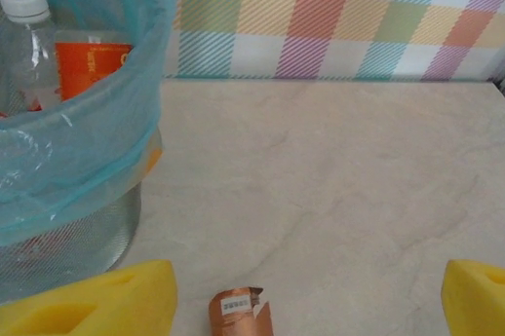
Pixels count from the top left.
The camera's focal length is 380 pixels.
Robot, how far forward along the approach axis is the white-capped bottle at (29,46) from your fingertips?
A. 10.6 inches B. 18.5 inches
A. 10.6 inches
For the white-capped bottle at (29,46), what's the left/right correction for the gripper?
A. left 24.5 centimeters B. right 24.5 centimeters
A. left 24.5 centimeters
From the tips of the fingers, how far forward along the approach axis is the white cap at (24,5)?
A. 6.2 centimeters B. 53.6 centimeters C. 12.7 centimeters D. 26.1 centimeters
D. 26.1 centimeters
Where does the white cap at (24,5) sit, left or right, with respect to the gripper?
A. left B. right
A. left
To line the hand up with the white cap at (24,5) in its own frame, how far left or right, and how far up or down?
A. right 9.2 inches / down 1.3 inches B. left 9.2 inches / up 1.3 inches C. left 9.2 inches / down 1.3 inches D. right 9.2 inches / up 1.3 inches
B. left 9.2 inches / up 1.3 inches
